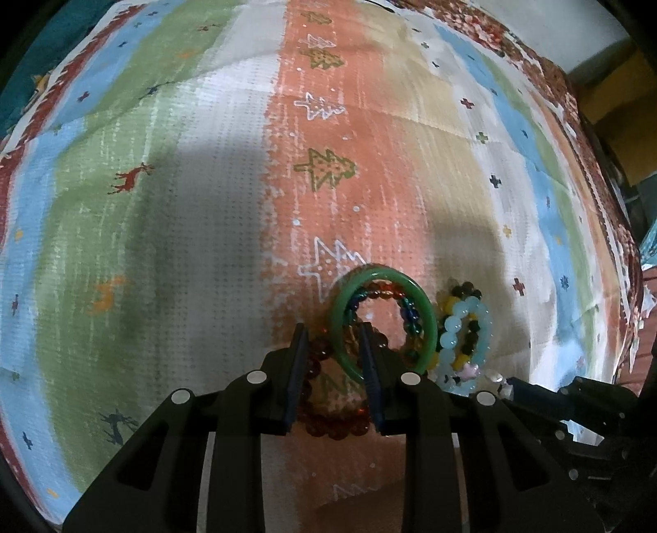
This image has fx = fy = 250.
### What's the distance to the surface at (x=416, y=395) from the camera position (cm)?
7 centimeters.

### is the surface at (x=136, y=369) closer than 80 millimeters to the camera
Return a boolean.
False

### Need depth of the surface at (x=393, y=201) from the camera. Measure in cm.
17 centimeters.

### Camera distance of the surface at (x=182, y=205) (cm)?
13 centimeters.

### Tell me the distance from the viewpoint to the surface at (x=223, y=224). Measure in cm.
14 centimeters.

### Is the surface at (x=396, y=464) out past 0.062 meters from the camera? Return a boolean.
True

